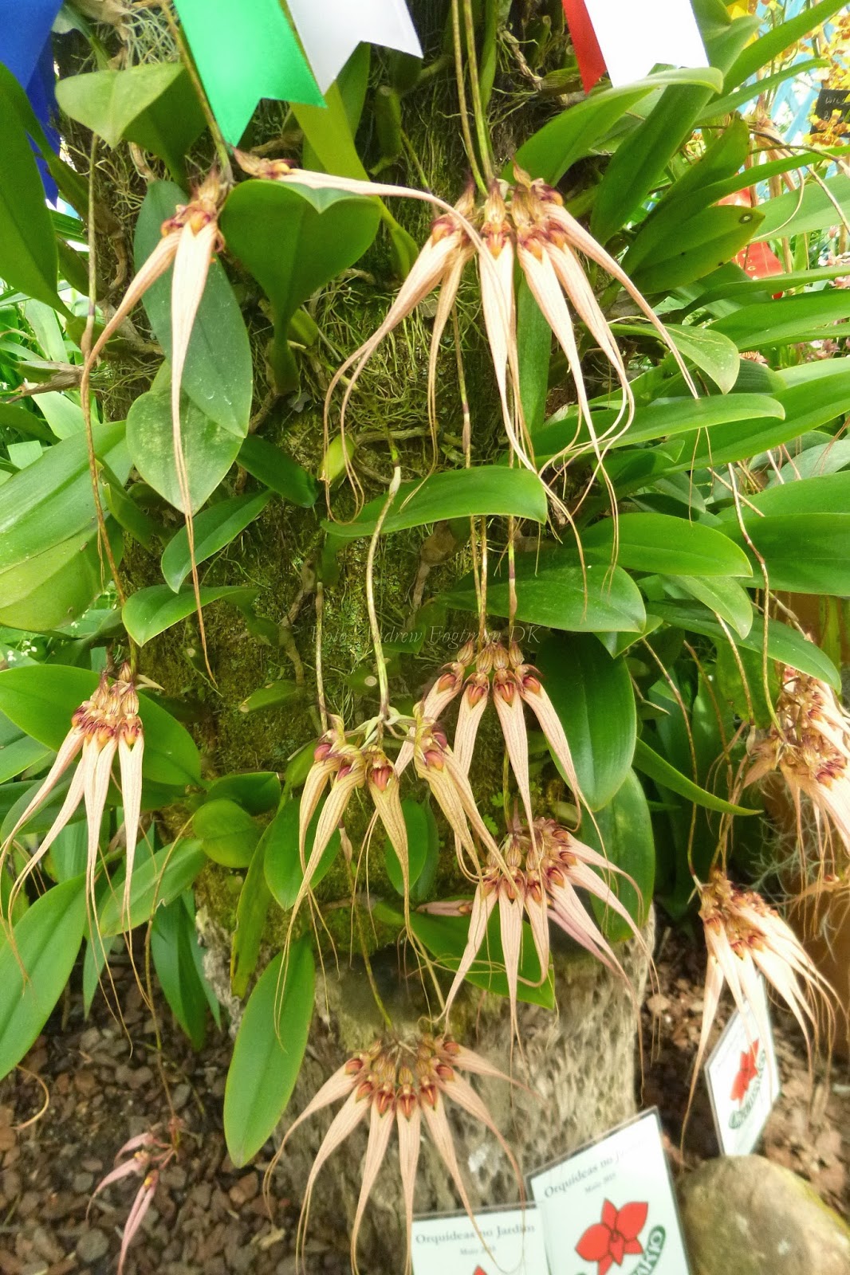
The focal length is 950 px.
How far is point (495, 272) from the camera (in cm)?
36.4
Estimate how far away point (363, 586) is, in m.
0.611
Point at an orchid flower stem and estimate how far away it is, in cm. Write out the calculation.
Position in the image: (84, 352)
Opposite edges: (92, 138), (134, 658)
Size in the image = √((134 - 92)² + (658 - 138)²) = 522 px
True size ≈ 25.2 cm
Depth = focal length · true size / size in the image = 950 · 25.2 / 522 = 45.9 cm
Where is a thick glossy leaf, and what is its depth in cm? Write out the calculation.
Position in the image: (210, 331)
Opposite edges: (148, 186), (242, 437)
Size in the image = √((242 - 148)² + (437 - 186)²) = 268 px
True size ≈ 12.5 cm
Depth = focal length · true size / size in the image = 950 · 12.5 / 268 = 44.3 cm
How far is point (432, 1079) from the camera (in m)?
0.521
